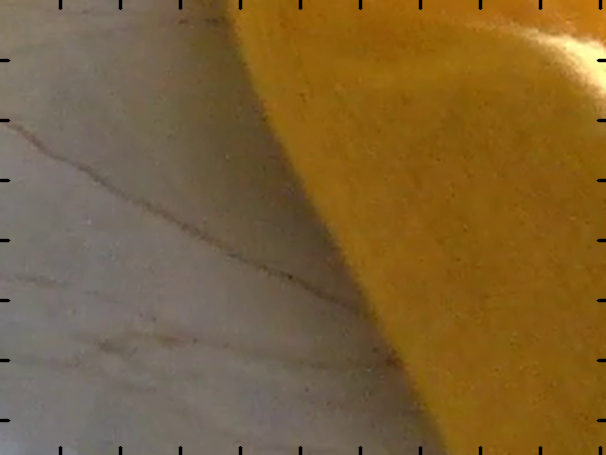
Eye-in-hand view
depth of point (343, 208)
6.7 centimeters
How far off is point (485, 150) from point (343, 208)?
1.2 centimeters
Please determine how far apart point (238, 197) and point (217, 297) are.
0.9 centimeters
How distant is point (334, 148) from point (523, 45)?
1.8 centimeters
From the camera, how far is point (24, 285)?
5.8 centimeters
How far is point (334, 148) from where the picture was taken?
6.9 centimeters
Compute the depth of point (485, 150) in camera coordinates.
6.8 centimeters
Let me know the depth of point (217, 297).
6.2 centimeters
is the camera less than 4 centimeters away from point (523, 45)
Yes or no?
no
